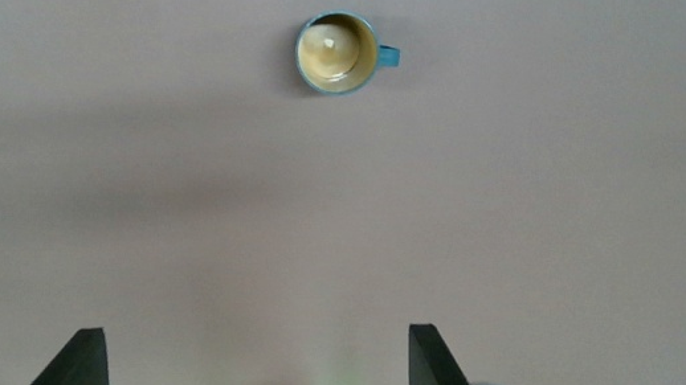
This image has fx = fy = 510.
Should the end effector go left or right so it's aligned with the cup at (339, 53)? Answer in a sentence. The lateral correction needed for the cup at (339, 53) is to the right.
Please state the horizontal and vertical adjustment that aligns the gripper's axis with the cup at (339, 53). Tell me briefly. Move the gripper 2.7 in right and 4.6 in up.
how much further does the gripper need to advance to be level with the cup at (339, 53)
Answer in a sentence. The remaining forward travel before the fingers are even with the cup at (339, 53) is 16.7 in.
